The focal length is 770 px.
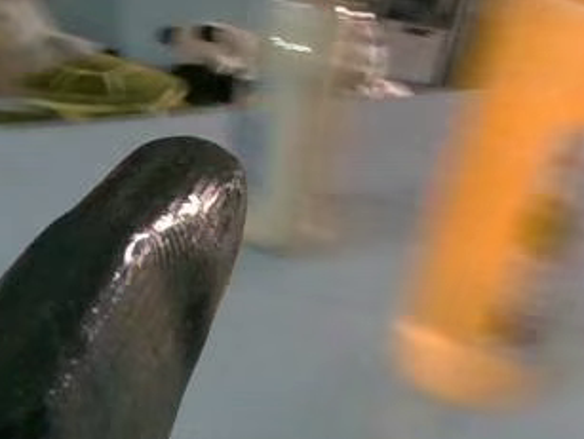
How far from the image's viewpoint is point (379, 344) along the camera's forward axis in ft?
0.994

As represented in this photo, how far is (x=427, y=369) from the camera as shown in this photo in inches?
11.06

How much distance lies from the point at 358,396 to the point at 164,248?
0.673 feet

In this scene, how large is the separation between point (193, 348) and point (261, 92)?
23.9cm

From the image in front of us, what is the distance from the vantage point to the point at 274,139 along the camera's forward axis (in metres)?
0.321

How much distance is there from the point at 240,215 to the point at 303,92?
21.2cm

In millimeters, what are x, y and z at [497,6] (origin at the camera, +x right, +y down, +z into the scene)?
(64, -67, 232)

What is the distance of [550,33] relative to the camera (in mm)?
219

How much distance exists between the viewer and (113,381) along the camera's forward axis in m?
0.071

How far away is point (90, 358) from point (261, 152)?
26.1cm

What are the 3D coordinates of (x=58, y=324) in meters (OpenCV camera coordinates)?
(-0.019, 0.008, 0.068)

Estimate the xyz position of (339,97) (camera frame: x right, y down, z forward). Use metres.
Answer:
(0.020, -0.052, 0.329)

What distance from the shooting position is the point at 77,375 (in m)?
0.066

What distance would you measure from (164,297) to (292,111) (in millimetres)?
243

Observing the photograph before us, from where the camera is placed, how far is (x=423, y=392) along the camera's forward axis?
0.281 meters

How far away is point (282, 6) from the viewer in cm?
30.6

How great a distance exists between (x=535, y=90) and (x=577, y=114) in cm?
1.5

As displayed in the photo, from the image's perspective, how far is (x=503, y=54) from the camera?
0.231 m
